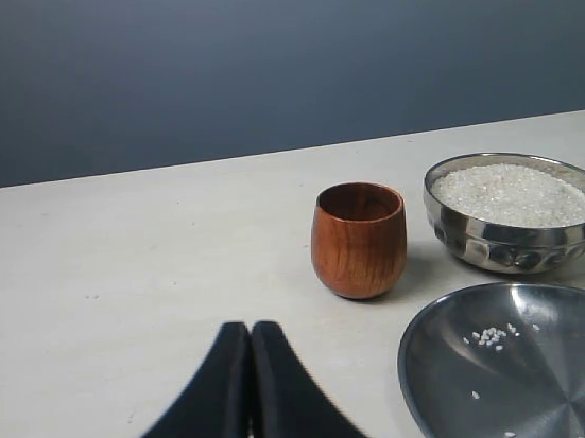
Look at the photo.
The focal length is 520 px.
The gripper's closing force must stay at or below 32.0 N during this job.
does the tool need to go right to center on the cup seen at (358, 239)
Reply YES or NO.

YES

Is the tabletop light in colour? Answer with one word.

Yes

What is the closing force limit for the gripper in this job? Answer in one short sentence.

The closing force limit is 32.0 N.

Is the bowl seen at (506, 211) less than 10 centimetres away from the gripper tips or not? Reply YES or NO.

NO

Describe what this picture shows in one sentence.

A reddish-brown cup, a shiny metal bowl full of white grains and a dark grey bowl with a few grains in it sit on a pale table, with dark gripper fingers at the bottom edge.

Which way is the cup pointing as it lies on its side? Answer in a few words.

It's standing upright.

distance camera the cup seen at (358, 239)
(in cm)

Somewhere near 37.8 centimetres.

